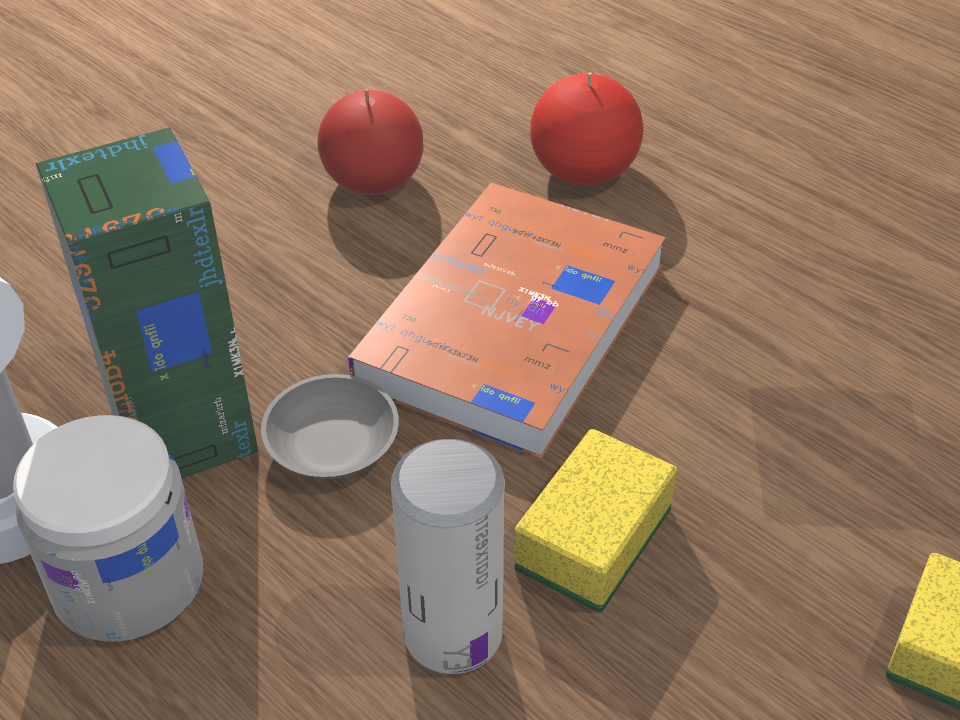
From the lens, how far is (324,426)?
0.81 metres

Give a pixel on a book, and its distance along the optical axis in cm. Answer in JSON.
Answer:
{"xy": [510, 317], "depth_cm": 84.3}

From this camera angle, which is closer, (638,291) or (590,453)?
(590,453)

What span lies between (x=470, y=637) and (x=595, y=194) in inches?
16.29

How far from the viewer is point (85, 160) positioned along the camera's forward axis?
686 millimetres

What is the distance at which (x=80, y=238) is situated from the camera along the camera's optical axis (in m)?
0.64

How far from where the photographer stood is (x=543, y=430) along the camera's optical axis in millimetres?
784

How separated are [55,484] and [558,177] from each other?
17.76 inches

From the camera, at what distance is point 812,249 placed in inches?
36.56

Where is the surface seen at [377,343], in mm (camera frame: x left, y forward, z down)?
(64, 827, -10)

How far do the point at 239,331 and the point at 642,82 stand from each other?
0.41 metres

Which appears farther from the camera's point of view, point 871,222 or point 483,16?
point 483,16

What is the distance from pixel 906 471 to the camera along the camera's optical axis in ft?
2.58

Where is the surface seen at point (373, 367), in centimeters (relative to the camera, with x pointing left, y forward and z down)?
(6.6, 81.8, 0.5)

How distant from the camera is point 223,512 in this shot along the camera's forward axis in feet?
2.52

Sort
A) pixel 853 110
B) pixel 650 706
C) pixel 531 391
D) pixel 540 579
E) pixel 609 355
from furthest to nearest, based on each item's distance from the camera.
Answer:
1. pixel 853 110
2. pixel 609 355
3. pixel 531 391
4. pixel 540 579
5. pixel 650 706

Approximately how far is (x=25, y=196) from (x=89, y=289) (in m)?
0.35

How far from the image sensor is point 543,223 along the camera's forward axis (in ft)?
2.98

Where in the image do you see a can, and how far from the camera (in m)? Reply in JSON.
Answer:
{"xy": [450, 553], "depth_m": 0.612}
